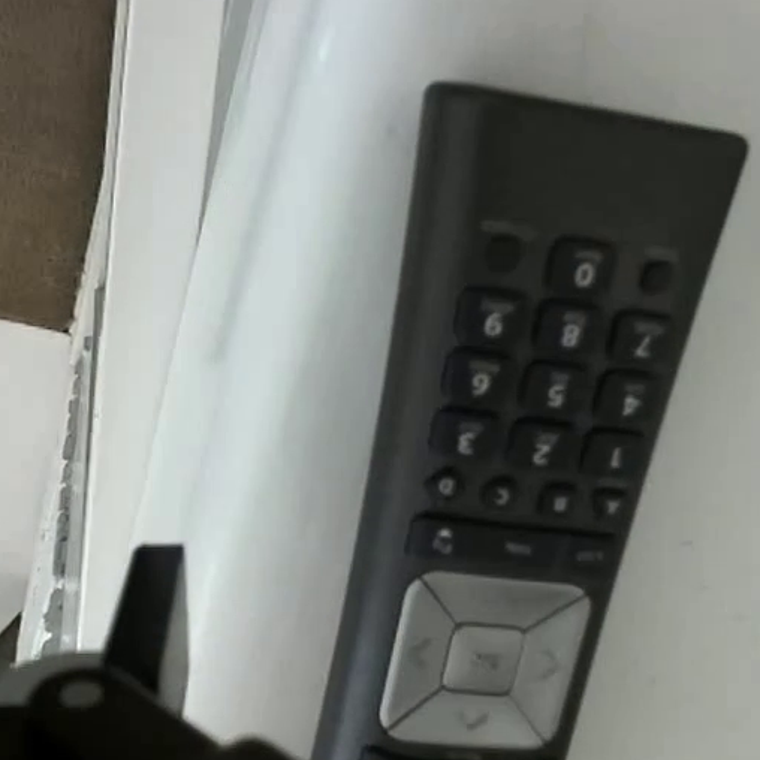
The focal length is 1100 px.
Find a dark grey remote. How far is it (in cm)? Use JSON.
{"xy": [567, 195], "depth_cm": 16.9}
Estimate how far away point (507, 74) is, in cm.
18.7
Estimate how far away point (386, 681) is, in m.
0.192
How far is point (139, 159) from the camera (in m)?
0.326
